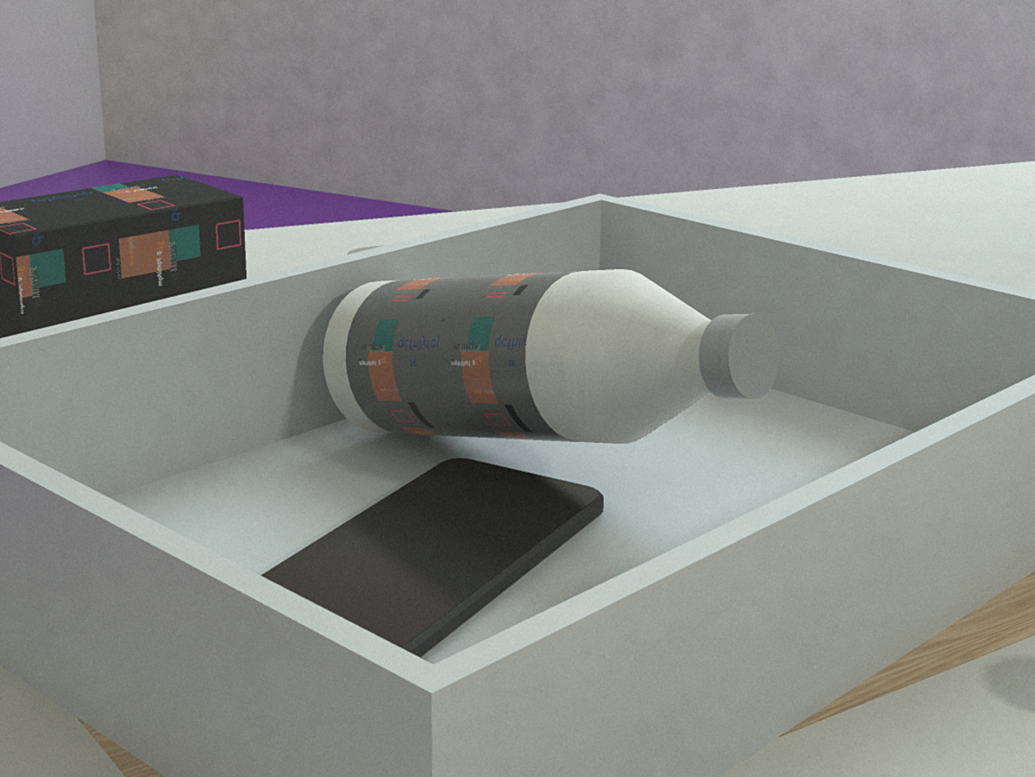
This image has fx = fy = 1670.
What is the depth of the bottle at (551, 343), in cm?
64.0
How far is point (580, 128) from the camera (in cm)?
391.8
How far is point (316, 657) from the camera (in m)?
0.41
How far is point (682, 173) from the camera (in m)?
3.83
